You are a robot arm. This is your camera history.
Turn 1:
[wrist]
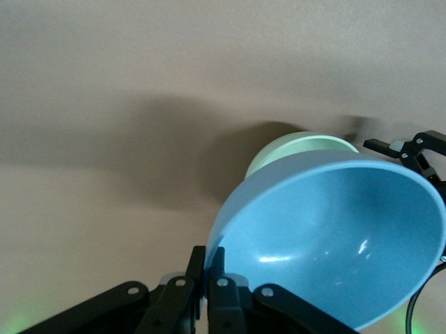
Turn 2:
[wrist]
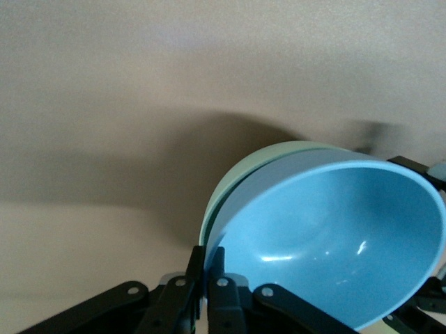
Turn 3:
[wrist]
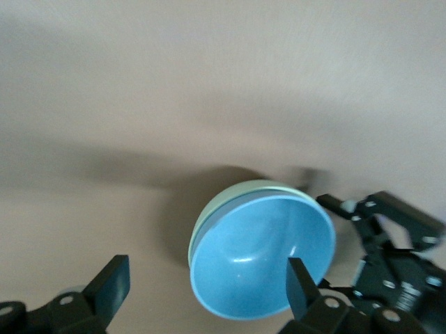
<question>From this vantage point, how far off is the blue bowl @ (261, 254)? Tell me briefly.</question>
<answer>The depth at the blue bowl @ (261, 254) is 294 mm.</answer>
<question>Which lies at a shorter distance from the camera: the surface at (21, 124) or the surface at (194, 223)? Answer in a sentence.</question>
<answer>Measured from the camera, the closer of the surface at (21, 124) and the surface at (194, 223) is the surface at (21, 124).</answer>
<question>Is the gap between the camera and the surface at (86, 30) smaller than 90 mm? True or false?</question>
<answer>false</answer>
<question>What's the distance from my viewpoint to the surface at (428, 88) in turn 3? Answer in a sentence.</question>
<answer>The distance between the lens and the surface at (428, 88) in turn 3 is 275 mm.</answer>
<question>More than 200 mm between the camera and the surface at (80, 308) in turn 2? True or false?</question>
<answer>false</answer>
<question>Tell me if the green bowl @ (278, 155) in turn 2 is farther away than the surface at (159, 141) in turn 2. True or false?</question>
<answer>false</answer>
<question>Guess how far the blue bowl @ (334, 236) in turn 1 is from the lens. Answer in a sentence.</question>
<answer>The depth at the blue bowl @ (334, 236) in turn 1 is 191 mm.</answer>
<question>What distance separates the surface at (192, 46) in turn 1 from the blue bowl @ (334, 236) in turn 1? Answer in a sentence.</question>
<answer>The estimated distance from the blue bowl @ (334, 236) in turn 1 to the surface at (192, 46) in turn 1 is 203 mm.</answer>
